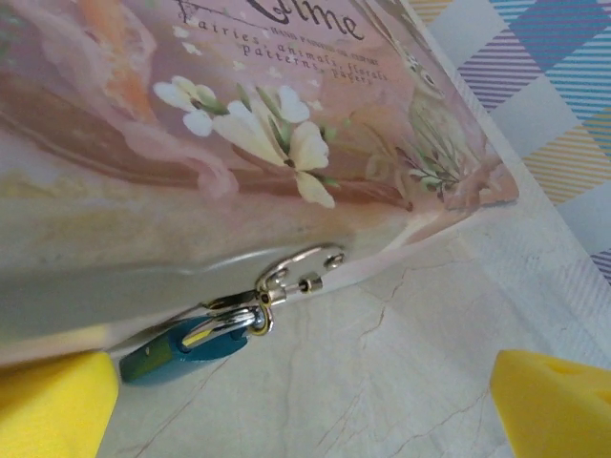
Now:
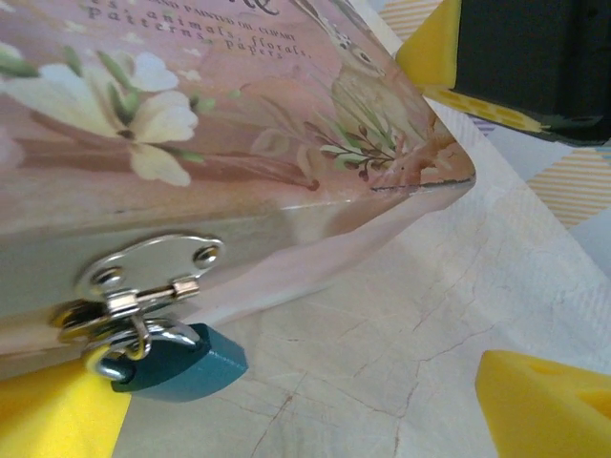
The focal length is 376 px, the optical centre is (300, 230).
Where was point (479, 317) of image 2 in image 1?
[461, 249]
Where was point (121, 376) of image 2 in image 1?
on the gripper
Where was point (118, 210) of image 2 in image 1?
moved
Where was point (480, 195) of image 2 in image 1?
hidden
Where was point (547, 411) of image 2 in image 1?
on the gripper
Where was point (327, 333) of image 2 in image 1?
hidden
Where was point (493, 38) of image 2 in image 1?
out of view
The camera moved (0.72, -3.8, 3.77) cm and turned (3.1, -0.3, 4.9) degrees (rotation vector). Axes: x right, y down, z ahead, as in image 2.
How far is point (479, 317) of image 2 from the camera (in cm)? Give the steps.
Same point in image 1: (461, 249)
Lens distortion: small
With the camera's turn undone = (461, 249) rotated by (-3.1, 0.3, -4.9) degrees = (466, 255)
Shift in y = 255 − 317 = -62 px
Pixels from centre = 255 − 230 = 25 px
Depth = (focal length × move down − pixels from centre × move ahead) / shift = (376 × (-3.8) − 25 × 3.77) / (-62) = (-1428.8 − 94.25) / (-62) = -1523.05 / (-62) = 24.6 cm
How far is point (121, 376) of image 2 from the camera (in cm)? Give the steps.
Same point in image 1: it moves with the camera, so can't triangulate
Estimated depth ≈ 7.9 cm
